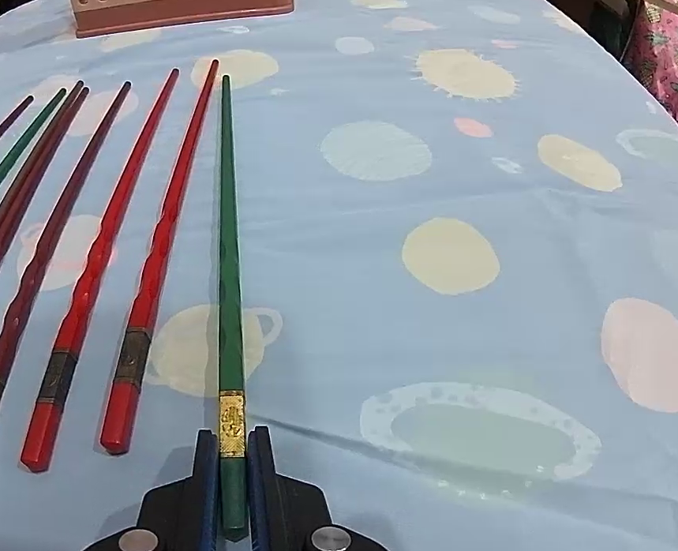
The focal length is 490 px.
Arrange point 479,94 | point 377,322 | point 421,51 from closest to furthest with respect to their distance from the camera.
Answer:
point 377,322, point 479,94, point 421,51

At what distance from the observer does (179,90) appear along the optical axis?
0.255m

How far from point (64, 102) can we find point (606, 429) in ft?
1.031

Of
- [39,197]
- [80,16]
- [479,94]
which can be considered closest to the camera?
[39,197]

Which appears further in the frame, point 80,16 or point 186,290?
point 80,16

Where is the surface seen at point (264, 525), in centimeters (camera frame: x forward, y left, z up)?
(7.5, 1.1, -4.2)

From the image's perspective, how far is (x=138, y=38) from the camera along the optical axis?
31.8cm

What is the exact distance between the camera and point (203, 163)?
208 millimetres

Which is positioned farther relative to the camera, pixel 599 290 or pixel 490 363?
pixel 599 290

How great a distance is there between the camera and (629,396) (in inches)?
5.50

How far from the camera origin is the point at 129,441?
121 millimetres

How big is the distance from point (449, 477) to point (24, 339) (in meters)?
0.144

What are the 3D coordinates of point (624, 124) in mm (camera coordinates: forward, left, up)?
(262, -185, 97)

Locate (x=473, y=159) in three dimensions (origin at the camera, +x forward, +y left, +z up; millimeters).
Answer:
(216, -63, 53)

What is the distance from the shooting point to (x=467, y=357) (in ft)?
0.483

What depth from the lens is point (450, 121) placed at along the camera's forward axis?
237mm

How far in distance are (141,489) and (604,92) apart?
1.155ft

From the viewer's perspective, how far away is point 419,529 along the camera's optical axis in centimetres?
11.2

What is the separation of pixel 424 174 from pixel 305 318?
91 millimetres

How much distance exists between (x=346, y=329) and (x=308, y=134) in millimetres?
111

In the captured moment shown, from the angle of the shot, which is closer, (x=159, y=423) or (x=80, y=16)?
(x=159, y=423)

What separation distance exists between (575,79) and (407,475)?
29.9cm

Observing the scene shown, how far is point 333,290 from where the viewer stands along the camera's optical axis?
163 mm
